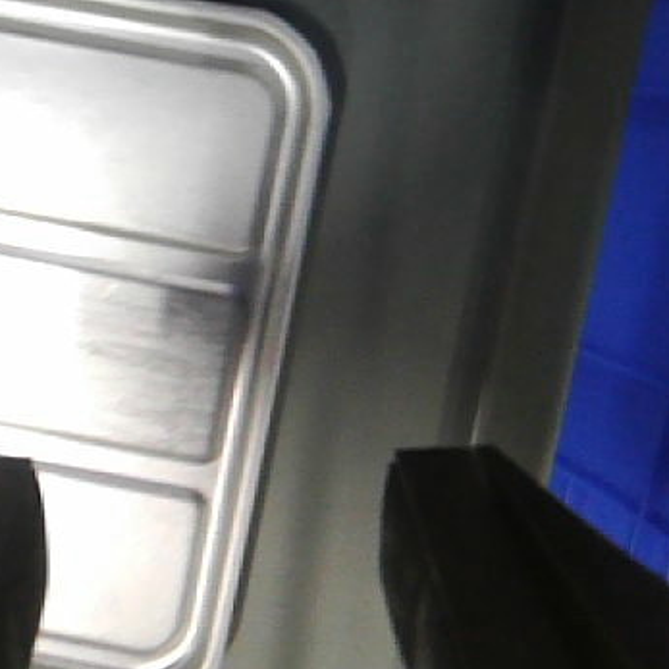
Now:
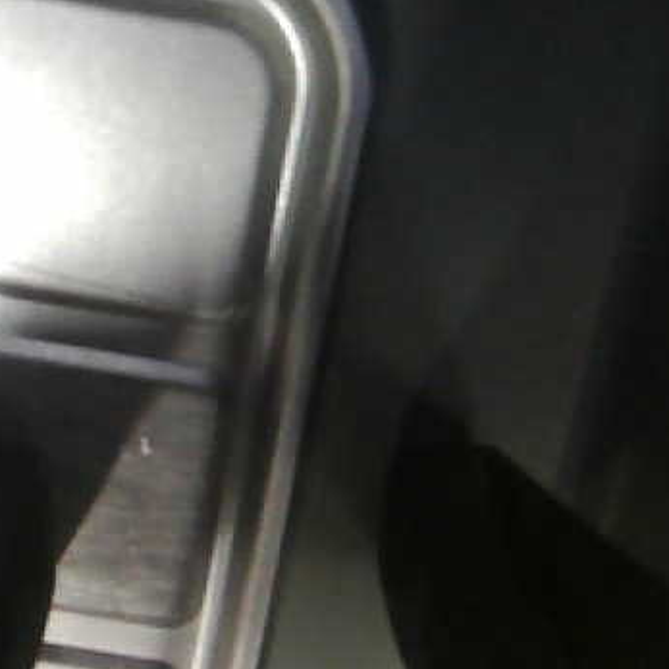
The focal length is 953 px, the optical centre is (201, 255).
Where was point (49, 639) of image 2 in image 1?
[127, 464]
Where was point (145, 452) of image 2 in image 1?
[189, 338]
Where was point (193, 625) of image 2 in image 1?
[217, 462]
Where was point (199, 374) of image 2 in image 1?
[226, 287]
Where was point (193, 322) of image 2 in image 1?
[222, 254]
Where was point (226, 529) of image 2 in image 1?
[240, 391]
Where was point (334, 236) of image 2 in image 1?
[305, 201]
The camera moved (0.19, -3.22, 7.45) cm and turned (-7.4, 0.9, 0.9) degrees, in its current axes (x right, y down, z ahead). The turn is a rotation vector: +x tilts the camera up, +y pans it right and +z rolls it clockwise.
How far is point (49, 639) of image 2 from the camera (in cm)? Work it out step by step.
Same point in image 1: (127, 464)
Lens distortion: small
Corrected for the turn = (127, 464) rotated by (7.4, -0.9, -0.9) degrees = (116, 339)
Shift in y = 339 - 639 = -300 px
Pixels from centre = 339 - 255 = 84 px
Depth = (focal length * move down - pixels from centre * move ahead) / shift = (953 * (-3.22) - 84 * 7.45) / (-300) = (-3068.66 - 625.8) / (-300) = -3694.46 / (-300) = 12.3 cm
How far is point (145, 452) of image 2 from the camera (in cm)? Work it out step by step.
Same point in image 1: (189, 338)
Lens distortion: small
Corrected for the turn = (189, 338) rotated by (7.4, -0.9, -0.9) degrees = (174, 215)
Shift in y = 215 - 452 = -237 px
Pixels from centre = 215 - 255 = -40 px
Depth = (focal length * move down - pixels from centre * move ahead) / shift = (953 * (-3.22) - (-40) * 7.45) / (-237) = (-3068.66 - (-298)) / (-237) = -2770.66 / (-237) = 11.7 cm
